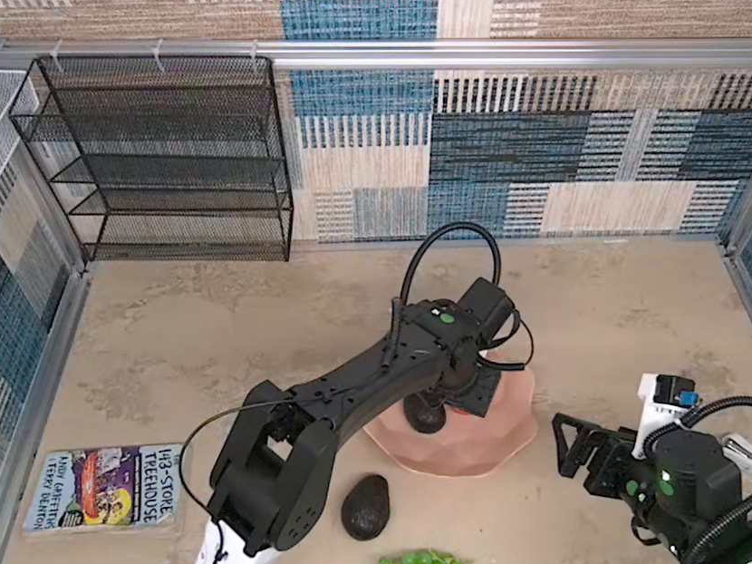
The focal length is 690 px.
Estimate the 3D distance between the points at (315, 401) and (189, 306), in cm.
62.3
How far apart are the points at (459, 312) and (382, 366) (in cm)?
17.4
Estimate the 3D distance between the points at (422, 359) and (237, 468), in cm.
20.7
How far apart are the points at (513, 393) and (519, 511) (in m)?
0.17
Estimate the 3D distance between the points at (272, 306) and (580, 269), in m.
0.54
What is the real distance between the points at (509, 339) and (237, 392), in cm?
43.5
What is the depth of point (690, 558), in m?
0.59
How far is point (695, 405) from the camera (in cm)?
68.4
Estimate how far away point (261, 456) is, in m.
0.62
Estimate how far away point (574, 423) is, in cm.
74.7
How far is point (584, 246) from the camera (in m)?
1.24
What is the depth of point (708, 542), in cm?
58.5
